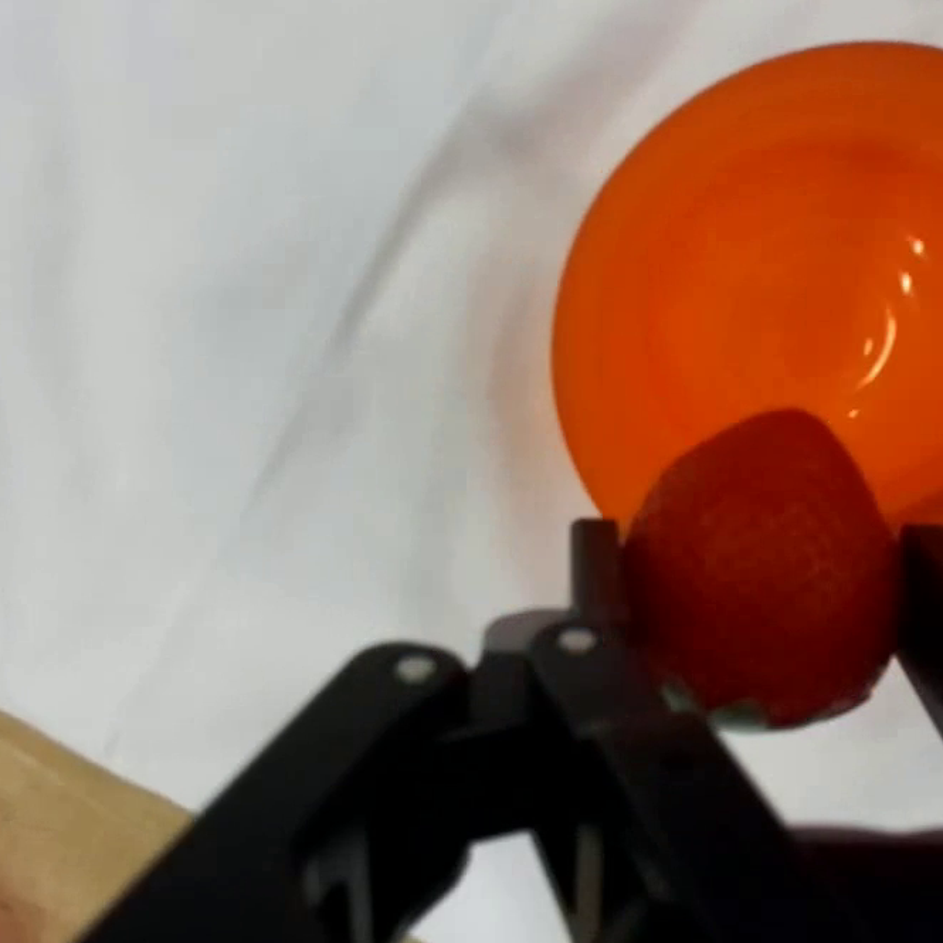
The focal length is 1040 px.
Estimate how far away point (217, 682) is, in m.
0.294
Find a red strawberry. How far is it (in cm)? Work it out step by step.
Pixel: (766, 543)
Endpoints: (679, 458), (849, 708)
Size in the image = √((849 − 679)² + (708 − 458)²) = 302 px
Actual size ≈ 4.6 cm
Depth = focal length × actual size / size in the image = 1040 × 4.6 / 302 = 15.8 cm
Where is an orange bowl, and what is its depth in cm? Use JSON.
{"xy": [850, 224], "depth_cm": 22.4}
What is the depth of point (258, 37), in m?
0.244
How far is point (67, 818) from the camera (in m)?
0.322
